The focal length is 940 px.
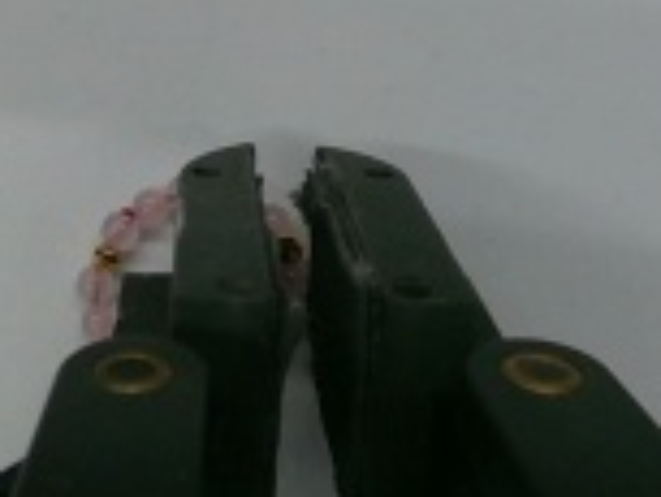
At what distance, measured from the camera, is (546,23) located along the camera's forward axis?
12.3 centimetres

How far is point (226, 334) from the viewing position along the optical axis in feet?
0.230

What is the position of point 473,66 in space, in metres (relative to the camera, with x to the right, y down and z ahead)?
(0.018, -0.023, 0.121)

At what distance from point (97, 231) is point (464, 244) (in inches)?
1.77

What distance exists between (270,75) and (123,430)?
0.226 ft

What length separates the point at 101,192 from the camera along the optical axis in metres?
0.115

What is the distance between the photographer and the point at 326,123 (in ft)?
0.390

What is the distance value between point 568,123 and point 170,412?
3.02 inches

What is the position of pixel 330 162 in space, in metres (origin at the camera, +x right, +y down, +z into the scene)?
(0.000, -0.009, 0.095)

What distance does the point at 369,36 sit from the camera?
121 millimetres

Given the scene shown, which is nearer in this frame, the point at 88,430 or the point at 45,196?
the point at 88,430

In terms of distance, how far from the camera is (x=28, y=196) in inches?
4.49

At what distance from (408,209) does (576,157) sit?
0.043 m

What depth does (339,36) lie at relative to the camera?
0.121m

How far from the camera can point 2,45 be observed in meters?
0.117

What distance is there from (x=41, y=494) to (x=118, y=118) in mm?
71

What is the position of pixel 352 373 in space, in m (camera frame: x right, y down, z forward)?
(0.001, 0.010, 0.075)

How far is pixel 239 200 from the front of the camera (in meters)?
0.086

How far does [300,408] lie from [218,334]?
0.030m

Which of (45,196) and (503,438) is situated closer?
(503,438)
